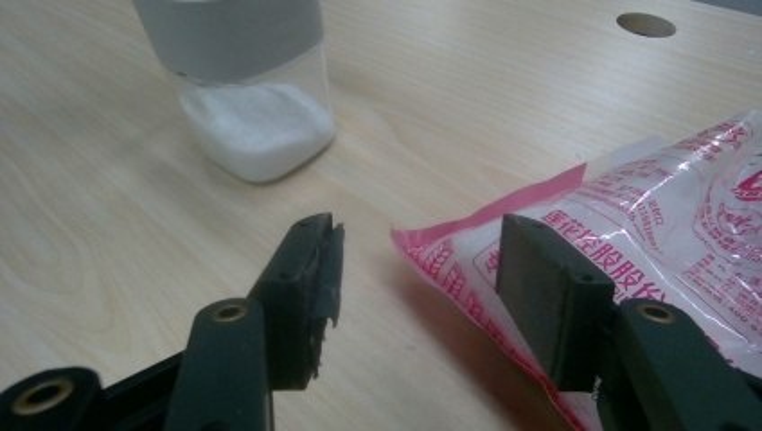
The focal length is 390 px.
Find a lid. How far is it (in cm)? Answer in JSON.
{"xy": [220, 40], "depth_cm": 15.8}
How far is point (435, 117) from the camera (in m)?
0.266
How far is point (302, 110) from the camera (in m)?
0.212
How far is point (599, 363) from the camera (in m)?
0.069
